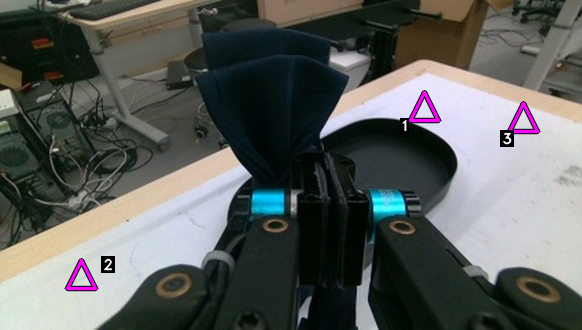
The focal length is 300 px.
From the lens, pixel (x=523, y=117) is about 467 mm away.
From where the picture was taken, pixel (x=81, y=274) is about 290 mm away.
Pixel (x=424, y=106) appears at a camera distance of 506 mm.
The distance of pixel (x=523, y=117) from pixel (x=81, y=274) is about 630 mm.
